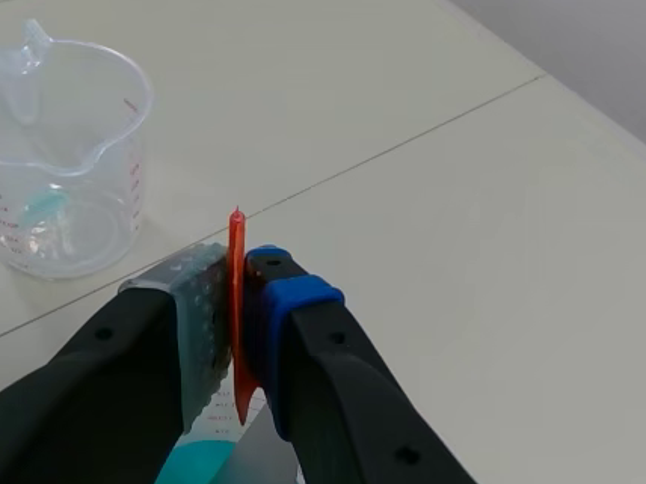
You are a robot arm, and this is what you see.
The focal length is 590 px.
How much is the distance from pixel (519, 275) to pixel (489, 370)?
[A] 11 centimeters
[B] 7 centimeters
B
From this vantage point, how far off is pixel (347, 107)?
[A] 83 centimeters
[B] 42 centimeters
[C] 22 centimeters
B
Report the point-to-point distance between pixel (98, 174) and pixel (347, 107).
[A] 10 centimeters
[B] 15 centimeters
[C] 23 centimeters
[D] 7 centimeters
C
